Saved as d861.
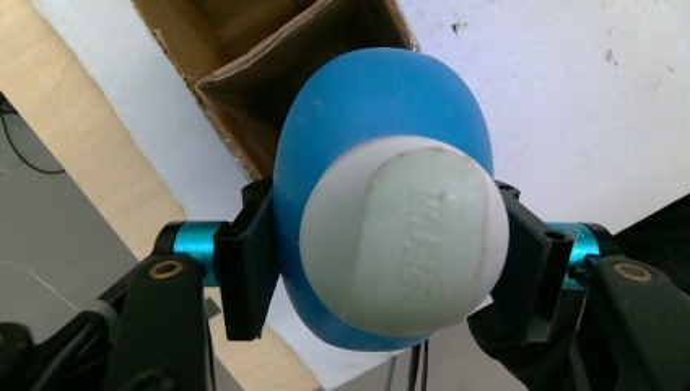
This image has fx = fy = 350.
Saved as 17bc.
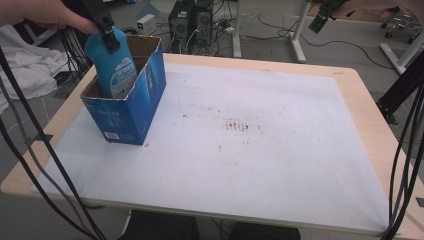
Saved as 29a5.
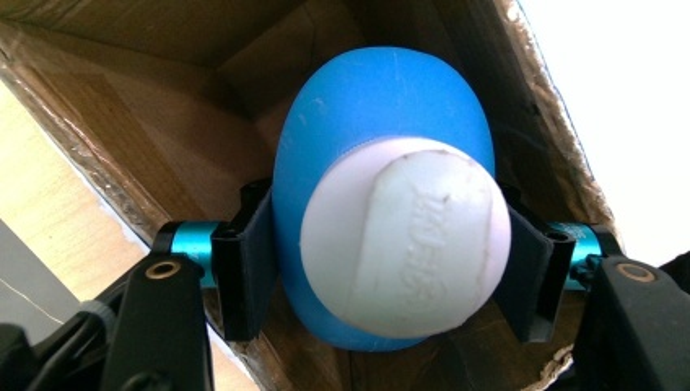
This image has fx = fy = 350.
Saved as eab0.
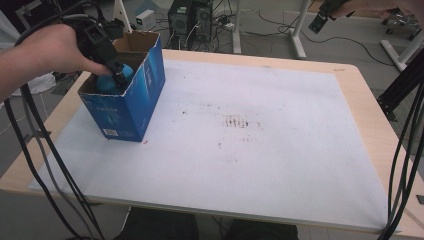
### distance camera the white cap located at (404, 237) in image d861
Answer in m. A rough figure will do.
0.06 m.

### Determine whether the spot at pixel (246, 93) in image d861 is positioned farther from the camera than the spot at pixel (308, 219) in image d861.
Yes.

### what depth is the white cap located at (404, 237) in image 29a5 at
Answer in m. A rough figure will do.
0.06 m.

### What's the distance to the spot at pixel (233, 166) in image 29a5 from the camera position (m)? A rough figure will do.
0.15 m.

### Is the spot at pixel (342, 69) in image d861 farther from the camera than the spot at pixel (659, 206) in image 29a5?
No.

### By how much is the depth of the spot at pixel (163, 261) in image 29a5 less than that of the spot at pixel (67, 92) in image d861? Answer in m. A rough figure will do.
0.26 m.

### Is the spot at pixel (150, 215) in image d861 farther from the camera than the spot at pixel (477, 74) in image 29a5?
Yes.

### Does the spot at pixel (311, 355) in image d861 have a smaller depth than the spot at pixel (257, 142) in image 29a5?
No.

